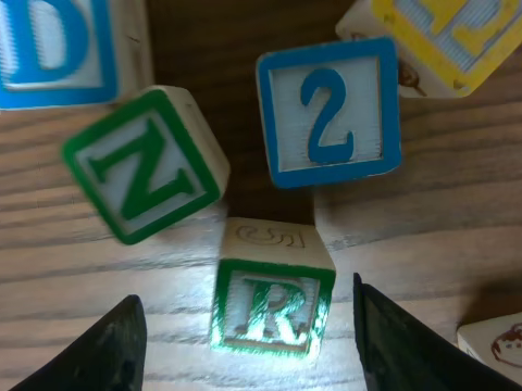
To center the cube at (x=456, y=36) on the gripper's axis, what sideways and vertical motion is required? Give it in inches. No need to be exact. Right: 2 inches, up: 3 inches.
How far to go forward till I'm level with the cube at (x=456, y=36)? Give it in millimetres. 8 millimetres.
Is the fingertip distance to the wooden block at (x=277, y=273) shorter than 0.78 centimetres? No.
